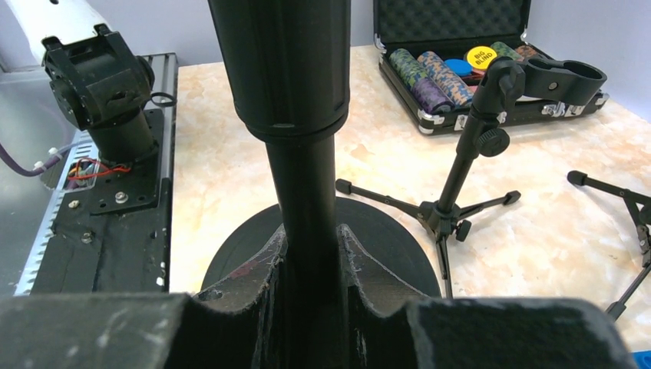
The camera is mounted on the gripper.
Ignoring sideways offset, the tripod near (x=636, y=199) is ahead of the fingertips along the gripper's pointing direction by 13.0 centimeters.
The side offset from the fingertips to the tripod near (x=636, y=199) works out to 32.8 centimeters right.
